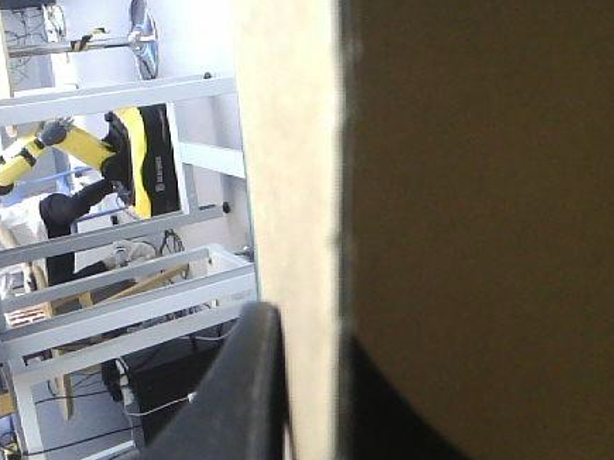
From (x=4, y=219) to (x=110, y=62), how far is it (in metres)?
1.125

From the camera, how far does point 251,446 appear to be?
7.6 cm

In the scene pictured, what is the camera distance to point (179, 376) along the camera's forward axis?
2250 millimetres

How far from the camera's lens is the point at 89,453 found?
2255mm

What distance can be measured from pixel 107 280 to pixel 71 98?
45.02 inches

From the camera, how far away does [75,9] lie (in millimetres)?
4035

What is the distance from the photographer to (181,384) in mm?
2251

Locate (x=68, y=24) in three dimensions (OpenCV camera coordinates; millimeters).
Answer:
(-1489, -1283, 4238)

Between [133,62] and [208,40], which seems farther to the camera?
[133,62]

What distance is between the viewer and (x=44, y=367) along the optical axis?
5.837 ft

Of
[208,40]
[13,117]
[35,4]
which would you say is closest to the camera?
[13,117]

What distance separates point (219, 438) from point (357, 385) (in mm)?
19

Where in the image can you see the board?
(515, 144)

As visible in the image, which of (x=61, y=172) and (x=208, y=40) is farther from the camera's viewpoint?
(x=61, y=172)

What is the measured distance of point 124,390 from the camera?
220.3 cm

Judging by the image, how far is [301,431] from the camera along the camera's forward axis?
0.338 feet

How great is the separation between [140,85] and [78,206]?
1523 millimetres

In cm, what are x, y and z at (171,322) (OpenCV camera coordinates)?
(-39.8, 27.0, 207.4)
